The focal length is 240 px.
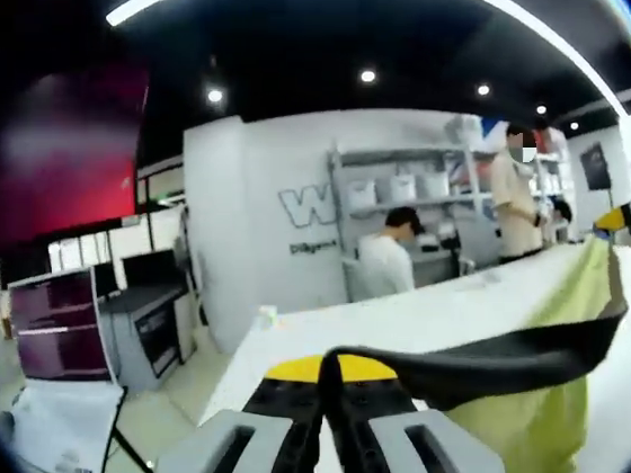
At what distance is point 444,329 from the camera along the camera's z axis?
0.540 metres

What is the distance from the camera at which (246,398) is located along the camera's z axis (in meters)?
0.395

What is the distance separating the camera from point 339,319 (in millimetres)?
726

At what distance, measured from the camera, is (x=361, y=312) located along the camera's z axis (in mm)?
746

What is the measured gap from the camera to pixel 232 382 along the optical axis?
0.448 m

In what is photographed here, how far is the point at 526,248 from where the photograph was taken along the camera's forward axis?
998 millimetres

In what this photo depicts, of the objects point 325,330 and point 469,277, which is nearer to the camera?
point 325,330

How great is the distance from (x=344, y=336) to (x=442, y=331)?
0.883 ft

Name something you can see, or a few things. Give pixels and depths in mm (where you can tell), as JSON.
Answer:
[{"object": "yellow-green garment", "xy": [530, 424]}, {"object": "white table", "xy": [414, 317], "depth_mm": 650}]

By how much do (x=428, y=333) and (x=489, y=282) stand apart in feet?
1.572

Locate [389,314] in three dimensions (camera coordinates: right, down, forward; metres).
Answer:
(0.230, 0.244, 0.698)

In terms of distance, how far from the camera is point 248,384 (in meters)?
0.440

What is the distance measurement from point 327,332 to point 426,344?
28.0 cm

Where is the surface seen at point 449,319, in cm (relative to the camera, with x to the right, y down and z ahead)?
(38.5, 23.6, 58.8)

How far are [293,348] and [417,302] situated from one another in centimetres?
44.8

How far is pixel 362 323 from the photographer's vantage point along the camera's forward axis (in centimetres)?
66.8
